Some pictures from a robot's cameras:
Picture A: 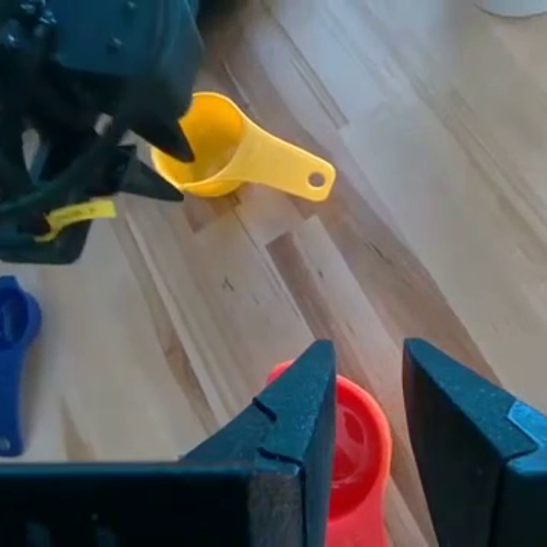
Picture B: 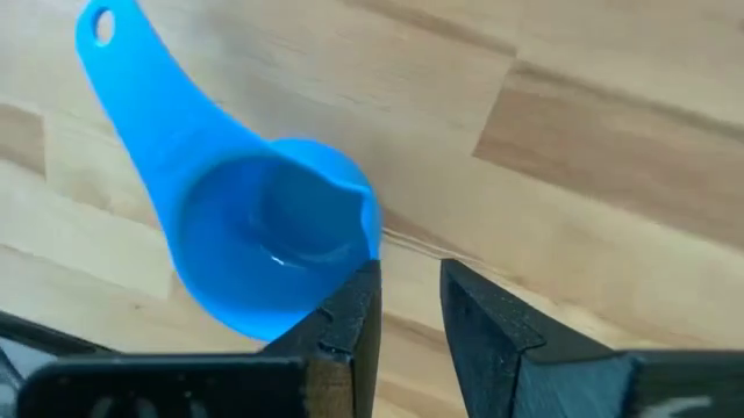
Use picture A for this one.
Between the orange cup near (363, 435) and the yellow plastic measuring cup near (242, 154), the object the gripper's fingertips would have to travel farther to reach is the yellow plastic measuring cup.
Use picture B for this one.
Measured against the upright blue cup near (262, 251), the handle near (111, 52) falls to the left in the image.
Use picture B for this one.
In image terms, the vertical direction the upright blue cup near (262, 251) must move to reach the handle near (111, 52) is up.
